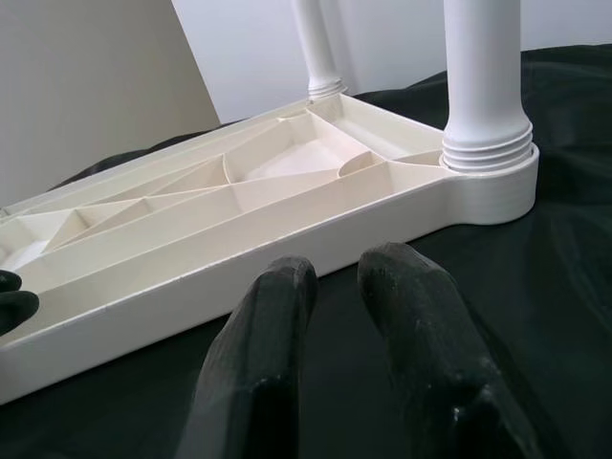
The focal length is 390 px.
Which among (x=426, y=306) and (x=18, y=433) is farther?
(x=18, y=433)

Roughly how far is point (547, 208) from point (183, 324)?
0.692 feet

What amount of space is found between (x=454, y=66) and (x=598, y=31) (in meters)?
0.378

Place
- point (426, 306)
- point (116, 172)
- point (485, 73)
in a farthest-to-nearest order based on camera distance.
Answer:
point (116, 172) > point (485, 73) > point (426, 306)

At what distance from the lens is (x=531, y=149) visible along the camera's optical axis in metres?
0.207

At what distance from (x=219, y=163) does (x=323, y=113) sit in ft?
0.496

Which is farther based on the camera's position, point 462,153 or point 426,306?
point 462,153

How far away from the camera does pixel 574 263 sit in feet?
0.580

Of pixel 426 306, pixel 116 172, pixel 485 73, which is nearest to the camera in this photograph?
pixel 426 306

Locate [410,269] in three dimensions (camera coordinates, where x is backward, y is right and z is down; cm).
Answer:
(-7.7, 2.1, 0.9)

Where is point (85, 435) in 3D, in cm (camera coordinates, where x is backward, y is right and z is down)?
(-17.6, -10.1, 9.7)

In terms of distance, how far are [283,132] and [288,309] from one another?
0.377 metres

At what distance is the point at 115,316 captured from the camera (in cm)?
19.7

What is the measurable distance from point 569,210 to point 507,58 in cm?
9.0

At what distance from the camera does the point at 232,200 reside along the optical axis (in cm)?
27.3

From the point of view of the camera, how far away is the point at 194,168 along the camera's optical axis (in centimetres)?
35.9

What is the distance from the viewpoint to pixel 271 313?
0.068 metres

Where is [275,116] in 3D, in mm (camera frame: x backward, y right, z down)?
(-444, -36, -123)

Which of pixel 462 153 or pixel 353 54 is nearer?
pixel 462 153

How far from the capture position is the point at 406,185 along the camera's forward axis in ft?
0.792

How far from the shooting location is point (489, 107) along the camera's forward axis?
0.192 m

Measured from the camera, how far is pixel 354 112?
406 millimetres

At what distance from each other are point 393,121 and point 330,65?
8.20 inches
